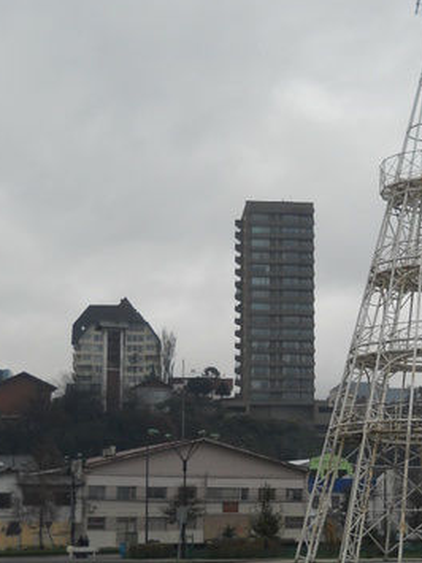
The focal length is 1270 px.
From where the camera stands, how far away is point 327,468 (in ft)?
151

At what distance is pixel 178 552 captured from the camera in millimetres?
64292

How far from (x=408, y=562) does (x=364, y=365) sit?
8.22m

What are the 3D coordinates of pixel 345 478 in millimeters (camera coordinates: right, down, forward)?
(6341, 9321, 59522)

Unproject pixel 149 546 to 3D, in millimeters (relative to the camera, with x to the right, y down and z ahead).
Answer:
(-3215, 13909, 66342)

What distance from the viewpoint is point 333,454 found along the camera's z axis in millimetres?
44945

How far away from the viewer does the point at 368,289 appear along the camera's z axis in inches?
1820

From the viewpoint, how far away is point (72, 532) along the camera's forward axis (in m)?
77.4

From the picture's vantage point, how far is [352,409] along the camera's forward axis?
45367 millimetres

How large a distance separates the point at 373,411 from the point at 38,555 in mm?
27461

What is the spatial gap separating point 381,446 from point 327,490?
103 inches

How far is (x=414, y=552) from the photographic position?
2139 inches

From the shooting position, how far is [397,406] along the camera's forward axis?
45.0m

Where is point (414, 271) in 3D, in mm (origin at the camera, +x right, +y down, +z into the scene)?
(7261, -343, 44991)

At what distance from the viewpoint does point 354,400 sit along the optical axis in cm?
4588
